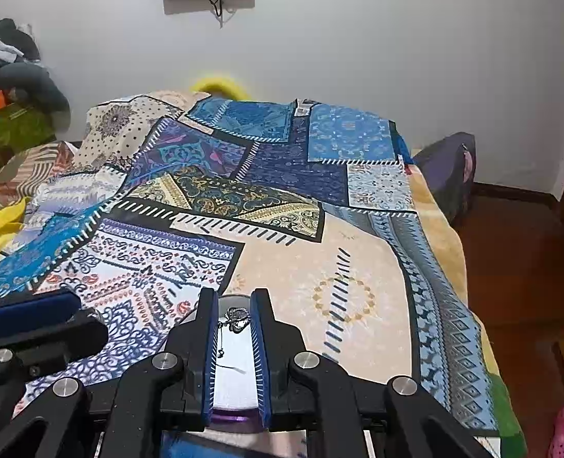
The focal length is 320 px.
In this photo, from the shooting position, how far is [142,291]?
0.899 ft

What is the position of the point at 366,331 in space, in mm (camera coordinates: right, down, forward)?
(70, 81, 240)

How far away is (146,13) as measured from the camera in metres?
1.134

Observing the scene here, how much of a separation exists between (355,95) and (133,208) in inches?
49.74

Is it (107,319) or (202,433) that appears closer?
(202,433)

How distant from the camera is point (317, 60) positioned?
1258mm

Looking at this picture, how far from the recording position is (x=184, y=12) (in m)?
1.138

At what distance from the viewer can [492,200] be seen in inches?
61.02

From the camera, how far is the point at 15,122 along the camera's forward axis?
1.148 metres

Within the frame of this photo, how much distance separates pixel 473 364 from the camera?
21.8 cm

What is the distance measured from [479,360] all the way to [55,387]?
0.975 feet

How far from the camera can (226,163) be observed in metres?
0.624

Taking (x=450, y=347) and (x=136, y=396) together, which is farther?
(x=450, y=347)

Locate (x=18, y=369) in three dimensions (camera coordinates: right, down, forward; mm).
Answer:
(-86, 50, 72)

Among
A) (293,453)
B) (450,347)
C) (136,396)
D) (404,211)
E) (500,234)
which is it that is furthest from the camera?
(500,234)

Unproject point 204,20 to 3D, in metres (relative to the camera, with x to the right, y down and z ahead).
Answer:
(-0.306, -0.924, 1.165)

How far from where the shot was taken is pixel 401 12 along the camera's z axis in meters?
1.077

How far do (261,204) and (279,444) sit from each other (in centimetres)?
26.8

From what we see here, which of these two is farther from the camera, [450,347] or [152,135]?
[152,135]

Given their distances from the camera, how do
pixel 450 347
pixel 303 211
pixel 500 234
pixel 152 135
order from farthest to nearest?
pixel 500 234, pixel 152 135, pixel 303 211, pixel 450 347

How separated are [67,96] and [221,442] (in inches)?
74.72

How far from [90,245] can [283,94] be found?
1.257 metres

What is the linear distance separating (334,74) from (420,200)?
0.956 m
